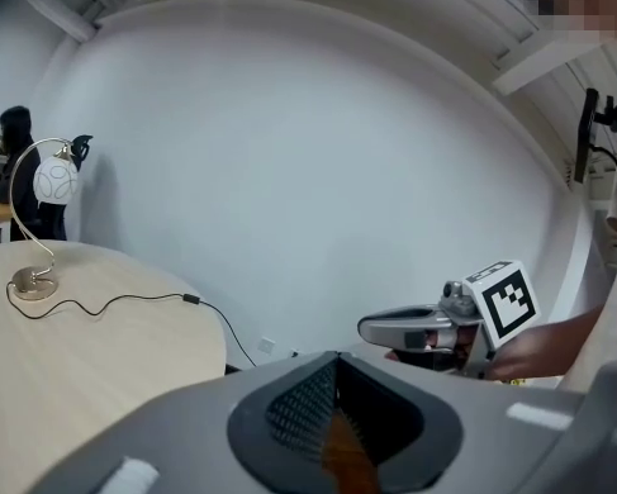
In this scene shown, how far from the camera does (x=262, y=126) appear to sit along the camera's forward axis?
100.5cm

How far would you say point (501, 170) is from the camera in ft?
3.085

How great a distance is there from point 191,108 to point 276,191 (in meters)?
0.819

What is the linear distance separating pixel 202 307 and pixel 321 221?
2.279ft

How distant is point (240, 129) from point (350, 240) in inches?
35.30

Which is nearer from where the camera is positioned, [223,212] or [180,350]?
[180,350]

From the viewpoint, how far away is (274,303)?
1074 mm

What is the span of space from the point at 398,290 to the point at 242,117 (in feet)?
4.528

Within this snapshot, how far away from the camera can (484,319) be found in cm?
12.6

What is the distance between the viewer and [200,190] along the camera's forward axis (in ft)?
3.421

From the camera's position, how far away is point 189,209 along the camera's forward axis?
1.052 meters

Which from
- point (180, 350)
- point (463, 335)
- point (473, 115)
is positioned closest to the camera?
point (463, 335)

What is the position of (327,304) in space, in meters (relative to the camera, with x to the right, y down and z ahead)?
(0.105, 0.332, 1.063)

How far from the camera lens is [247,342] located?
1.104 meters

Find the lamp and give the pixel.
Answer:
[55, 180]

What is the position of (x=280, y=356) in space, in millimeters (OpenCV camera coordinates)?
(-191, 688, 1105)

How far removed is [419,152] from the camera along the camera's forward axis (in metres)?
0.969

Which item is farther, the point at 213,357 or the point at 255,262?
the point at 255,262
